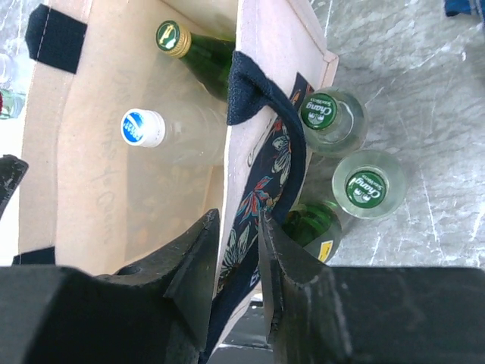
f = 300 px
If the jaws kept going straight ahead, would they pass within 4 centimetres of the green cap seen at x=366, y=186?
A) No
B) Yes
A)
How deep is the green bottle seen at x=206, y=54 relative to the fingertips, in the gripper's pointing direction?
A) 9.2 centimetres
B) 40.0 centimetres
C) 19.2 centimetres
C)
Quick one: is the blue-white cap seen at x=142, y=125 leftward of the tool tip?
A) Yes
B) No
A)
